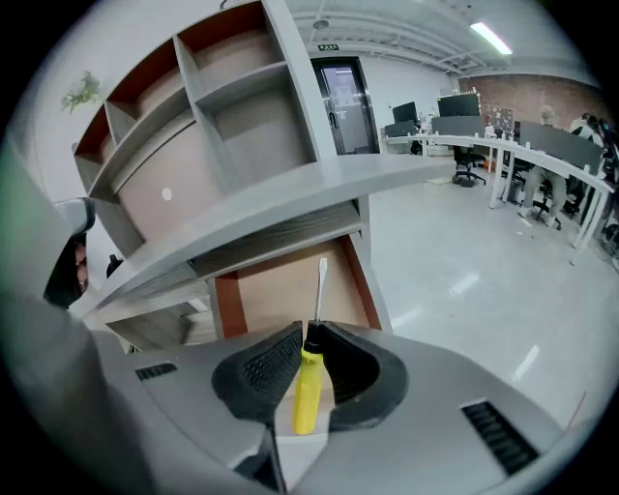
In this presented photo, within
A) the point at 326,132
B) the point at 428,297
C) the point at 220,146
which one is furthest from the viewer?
the point at 428,297

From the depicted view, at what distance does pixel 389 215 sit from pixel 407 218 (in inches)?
7.64

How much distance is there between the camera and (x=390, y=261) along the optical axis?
3.097ft

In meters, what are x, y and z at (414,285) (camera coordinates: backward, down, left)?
(-0.748, 0.217, -0.608)

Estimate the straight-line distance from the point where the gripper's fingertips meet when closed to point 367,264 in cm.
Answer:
8.2

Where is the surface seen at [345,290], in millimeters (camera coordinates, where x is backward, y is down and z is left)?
(-183, 54, -44)

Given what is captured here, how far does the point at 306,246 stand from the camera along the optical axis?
0.454 feet

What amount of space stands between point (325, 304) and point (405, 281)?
83.0cm

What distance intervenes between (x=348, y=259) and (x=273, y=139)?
45.9 centimetres

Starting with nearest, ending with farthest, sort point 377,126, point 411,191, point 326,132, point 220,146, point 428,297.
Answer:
point 220,146, point 326,132, point 428,297, point 411,191, point 377,126

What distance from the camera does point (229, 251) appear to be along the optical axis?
0.465 feet

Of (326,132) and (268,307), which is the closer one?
(268,307)

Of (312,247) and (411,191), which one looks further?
(411,191)

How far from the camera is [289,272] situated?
193mm

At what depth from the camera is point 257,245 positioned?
0.139m

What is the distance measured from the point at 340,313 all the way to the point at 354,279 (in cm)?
4.8

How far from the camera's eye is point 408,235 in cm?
110.7

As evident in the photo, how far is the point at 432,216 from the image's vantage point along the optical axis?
1231 millimetres

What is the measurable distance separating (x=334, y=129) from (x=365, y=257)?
341.5 cm

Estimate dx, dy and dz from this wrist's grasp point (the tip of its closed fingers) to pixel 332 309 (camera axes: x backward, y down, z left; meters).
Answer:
(-0.073, 0.026, -0.033)

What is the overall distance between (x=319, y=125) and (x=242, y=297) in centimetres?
53.6

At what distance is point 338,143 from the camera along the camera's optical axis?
2652mm

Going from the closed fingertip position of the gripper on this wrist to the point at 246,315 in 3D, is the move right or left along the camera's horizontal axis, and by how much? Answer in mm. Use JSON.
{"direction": "left", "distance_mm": 86}

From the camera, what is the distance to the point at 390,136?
7.545 feet

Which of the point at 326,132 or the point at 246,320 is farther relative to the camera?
the point at 326,132

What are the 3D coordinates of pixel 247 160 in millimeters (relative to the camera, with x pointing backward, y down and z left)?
(-417, -298, 217)

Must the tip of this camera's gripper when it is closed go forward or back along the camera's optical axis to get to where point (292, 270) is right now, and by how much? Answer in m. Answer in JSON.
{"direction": "forward", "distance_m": 0.087}
